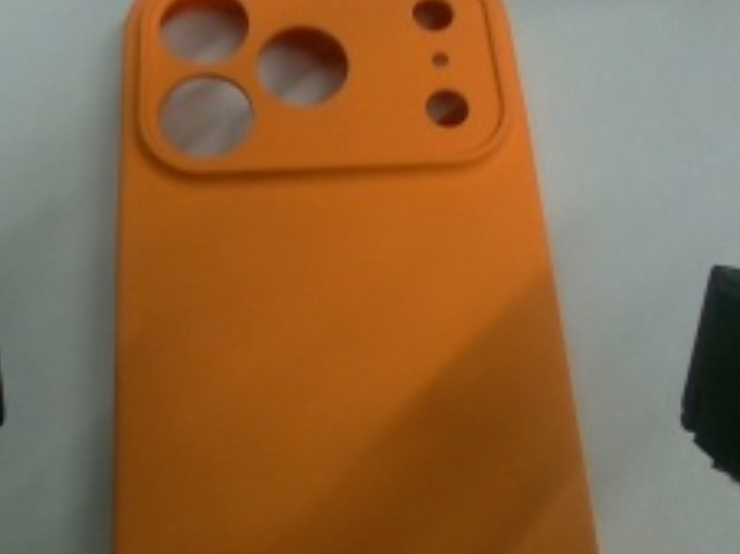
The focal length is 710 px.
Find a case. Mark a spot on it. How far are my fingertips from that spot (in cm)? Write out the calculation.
Where the fingertips would meet: at (339, 290), depth ≈ 11.4 cm
Case: at (355, 326), depth ≈ 12.0 cm
Ahead = object depth - fingertip depth = 12.0 - 11.4 = 0.6 cm
Right of the fingertips ≈ 0.3 cm
Down from the fingertips ≈ 0.6 cm
Total distance = √(ahead² + right² + down²) = √(0.6² + 0.3² + 0.6²) = 0.9 cm
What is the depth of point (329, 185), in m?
0.127
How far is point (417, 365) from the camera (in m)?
0.118
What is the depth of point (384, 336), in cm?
11.9
